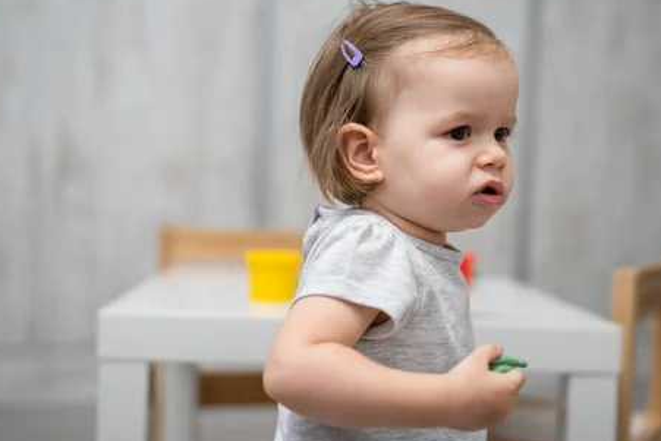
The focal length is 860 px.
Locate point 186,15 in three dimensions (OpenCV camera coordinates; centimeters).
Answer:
(-46, -66, 280)

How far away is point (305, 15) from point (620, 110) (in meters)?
1.20

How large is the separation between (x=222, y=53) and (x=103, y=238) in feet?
2.33

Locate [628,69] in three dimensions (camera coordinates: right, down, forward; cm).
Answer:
(108, -55, 312)

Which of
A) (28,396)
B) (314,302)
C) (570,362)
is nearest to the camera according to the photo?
(314,302)

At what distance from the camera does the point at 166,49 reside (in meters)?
2.79

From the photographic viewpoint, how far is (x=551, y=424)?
3.91 ft

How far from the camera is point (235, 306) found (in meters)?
1.10

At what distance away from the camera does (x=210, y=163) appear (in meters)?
2.83

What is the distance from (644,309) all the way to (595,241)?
1.96 m

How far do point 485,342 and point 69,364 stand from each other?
6.63 feet

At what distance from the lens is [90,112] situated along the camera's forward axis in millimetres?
2750

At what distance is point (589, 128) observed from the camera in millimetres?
3087

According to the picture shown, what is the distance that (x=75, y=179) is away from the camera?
2747 mm

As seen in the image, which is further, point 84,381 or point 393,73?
point 84,381

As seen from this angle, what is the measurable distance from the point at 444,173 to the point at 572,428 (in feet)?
1.53

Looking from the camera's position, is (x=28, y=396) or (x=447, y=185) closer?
(x=447, y=185)

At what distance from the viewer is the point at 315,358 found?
1.96 ft

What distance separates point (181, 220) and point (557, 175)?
1.33 metres

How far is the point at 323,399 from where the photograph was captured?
1.94 ft

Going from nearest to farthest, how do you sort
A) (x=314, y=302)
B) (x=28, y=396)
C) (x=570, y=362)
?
1. (x=314, y=302)
2. (x=570, y=362)
3. (x=28, y=396)

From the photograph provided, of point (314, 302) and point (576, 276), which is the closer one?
point (314, 302)

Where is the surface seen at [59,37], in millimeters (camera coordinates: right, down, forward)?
(-849, -574, 2721)
